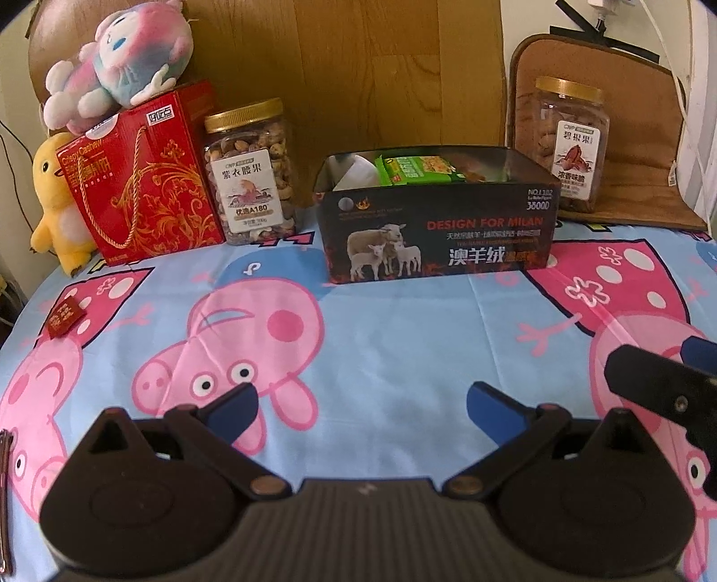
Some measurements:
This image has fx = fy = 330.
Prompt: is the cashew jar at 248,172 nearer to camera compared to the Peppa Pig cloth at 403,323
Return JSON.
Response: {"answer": false}

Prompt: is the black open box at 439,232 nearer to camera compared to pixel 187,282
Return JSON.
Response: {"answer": true}

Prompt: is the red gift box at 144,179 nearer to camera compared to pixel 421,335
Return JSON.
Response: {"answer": false}

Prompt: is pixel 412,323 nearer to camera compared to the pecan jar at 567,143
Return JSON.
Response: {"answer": true}

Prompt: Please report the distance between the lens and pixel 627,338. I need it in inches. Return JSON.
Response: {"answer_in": 8.0}

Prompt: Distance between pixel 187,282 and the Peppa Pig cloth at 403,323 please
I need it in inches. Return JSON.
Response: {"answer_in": 8.9}

